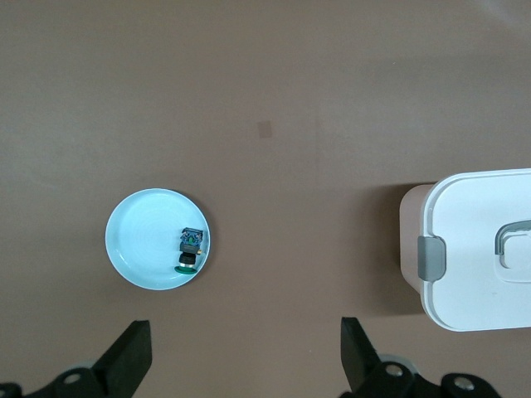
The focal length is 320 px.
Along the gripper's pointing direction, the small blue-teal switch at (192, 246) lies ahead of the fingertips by 0.395 m.
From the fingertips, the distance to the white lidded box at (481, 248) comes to 0.439 m.
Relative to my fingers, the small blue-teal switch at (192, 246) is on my left.
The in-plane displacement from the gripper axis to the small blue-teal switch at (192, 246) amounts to 0.123 m to the left and 0.050 m down.
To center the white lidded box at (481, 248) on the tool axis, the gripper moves 0.320 m to the right and 0.030 m down.
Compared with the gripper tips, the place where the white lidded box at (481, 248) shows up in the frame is higher.
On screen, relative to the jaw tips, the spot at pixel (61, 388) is lower.
